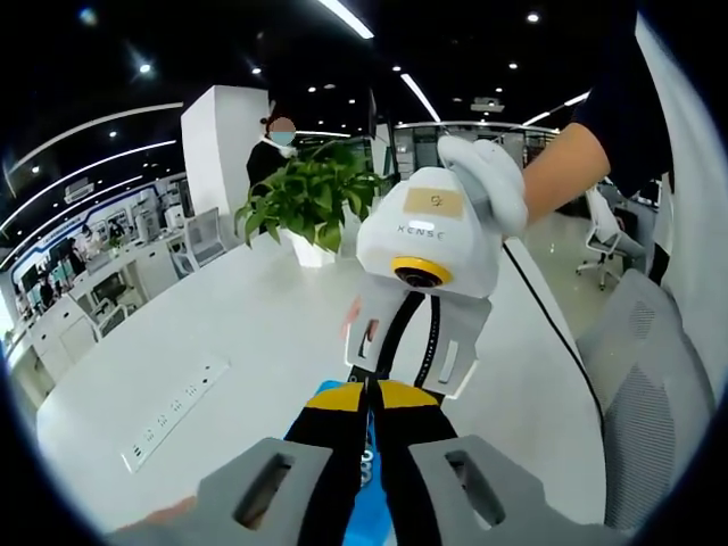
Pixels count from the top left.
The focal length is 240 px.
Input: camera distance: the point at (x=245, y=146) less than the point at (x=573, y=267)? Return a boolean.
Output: False
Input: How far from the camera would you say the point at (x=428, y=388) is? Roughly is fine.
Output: 13 cm.
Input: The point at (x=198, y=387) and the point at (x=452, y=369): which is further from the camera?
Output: The point at (x=198, y=387).
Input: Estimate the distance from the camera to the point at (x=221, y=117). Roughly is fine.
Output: 216 cm.
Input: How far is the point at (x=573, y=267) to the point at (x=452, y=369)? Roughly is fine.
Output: 296 cm.
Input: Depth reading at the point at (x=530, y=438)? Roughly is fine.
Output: 18 cm.
